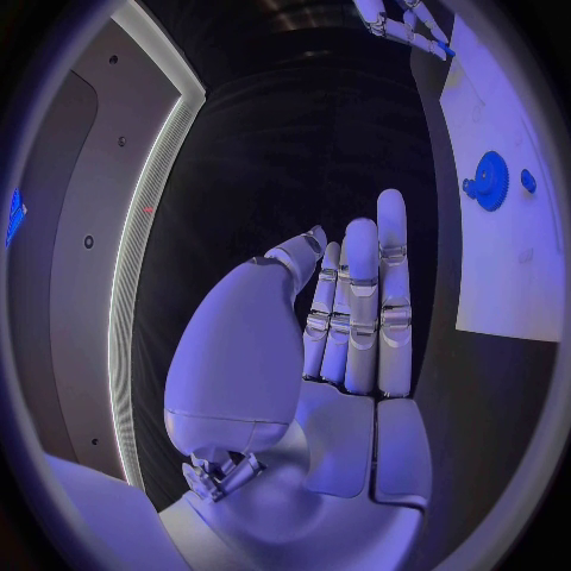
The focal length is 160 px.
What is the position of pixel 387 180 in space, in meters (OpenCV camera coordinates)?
(0.412, -0.353, 0.538)

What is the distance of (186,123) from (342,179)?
5.205 ft

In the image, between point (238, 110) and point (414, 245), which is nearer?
point (414, 245)

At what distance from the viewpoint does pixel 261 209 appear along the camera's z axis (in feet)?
2.368

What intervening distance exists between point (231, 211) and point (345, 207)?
56.4 cm

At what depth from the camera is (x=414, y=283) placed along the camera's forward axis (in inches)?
18.89

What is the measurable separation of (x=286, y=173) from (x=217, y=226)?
0.429 metres

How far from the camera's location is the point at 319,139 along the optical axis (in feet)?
2.131

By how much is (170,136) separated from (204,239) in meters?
1.103

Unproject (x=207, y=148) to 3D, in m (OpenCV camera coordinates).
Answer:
(-0.584, -0.809, 0.929)

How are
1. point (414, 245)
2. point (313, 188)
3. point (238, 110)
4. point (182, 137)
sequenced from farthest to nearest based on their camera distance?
point (182, 137) > point (238, 110) > point (313, 188) > point (414, 245)

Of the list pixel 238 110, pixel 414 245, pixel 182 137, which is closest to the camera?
pixel 414 245

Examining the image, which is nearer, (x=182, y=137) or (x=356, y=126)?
(x=356, y=126)

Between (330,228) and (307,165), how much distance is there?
0.277 m

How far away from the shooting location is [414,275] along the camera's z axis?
0.483m

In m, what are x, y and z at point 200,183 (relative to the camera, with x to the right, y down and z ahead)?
(-0.582, -0.550, 0.904)

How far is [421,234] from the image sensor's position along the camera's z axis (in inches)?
18.94

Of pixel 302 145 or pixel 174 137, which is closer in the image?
pixel 302 145

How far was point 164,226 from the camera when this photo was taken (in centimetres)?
101.1

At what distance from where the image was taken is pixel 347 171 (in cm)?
59.7

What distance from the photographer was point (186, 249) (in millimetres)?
888

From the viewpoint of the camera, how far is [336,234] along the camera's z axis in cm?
59.9

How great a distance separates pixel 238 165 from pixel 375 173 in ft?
2.339
